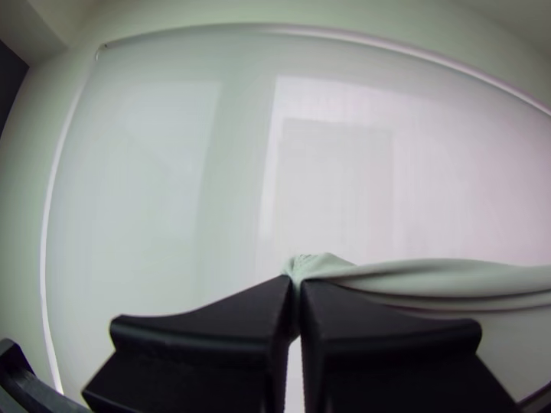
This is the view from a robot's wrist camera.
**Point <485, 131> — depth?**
approx. 20.1in

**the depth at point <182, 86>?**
approx. 23.4in

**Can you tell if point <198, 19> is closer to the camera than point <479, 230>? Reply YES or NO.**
NO

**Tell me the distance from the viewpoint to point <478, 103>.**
approx. 20.6in

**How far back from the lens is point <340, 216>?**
approx. 20.0in

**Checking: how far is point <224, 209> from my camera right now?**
approx. 20.7in

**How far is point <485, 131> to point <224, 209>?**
approx. 26.7in

